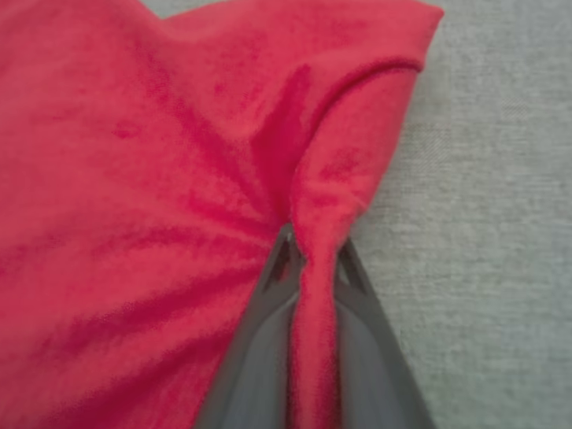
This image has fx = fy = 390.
Question: Tell me how far into the scene the spot at column 570, row 231 sits, measured from the camera. A rough figure will do. Tell me briefly.
Answer: Estimated at 9 centimeters.

Question: What's the z-distance of the spot at column 15, row 9 from the camera? A rough figure will do. Tell me briefly.
Answer: That's 13 centimeters.

Question: Guess how far the spot at column 104, row 188 is from the lens. A rough figure will do. Tell me briefly.
Answer: The depth is 10 centimeters.

Question: How far does the spot at column 332, row 97 lie from the point of view of this shot? A rough figure will do. Tell me briefly.
Answer: Around 10 centimeters.

Question: Find how much deeper the spot at column 502, row 57 is than the spot at column 190, row 303 in this image. A rough figure will do. Tell me briefly.
Answer: About 3 centimeters.

Question: What depth does the camera see the spot at column 289, row 242 at? A rough figure will do. Tell me briefly.
Answer: 9 centimeters or so.

Question: How long would a straight line from the spot at column 502, row 57 to the spot at column 289, row 242 be? A rough figure will do. Tell me briefly.
Answer: It's about 10 centimeters.

